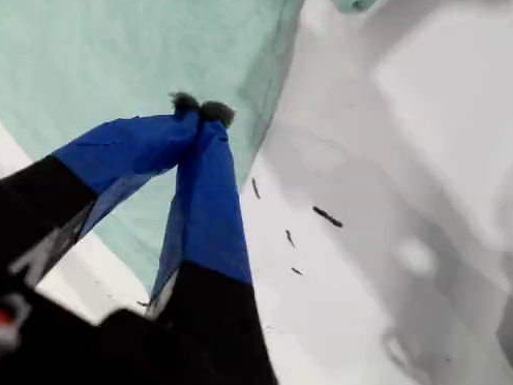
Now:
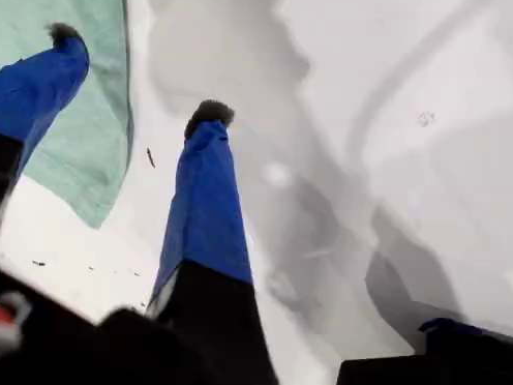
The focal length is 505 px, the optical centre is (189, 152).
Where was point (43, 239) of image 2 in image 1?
[139, 288]
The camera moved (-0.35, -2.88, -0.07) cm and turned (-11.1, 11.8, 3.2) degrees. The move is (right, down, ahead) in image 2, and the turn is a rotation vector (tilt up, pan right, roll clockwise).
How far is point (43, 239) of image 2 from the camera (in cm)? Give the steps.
Same point in image 1: (139, 288)
Lens distortion: small
With the camera's turn undone = (139, 288) rotated by (11.1, -11.8, -3.2) degrees = (39, 196)
Shift in y = 196 − 239 = -43 px
Pixels from centre = 196 − 152 = 44 px
Depth = (focal length × move down − pixels from centre × move ahead) / shift = (505 × (-2.88) − 44 × (-0.07)) / (-43) = (-1454.4 − (-3.08)) / (-43) = -1451.32 / (-43) = 33.8 cm
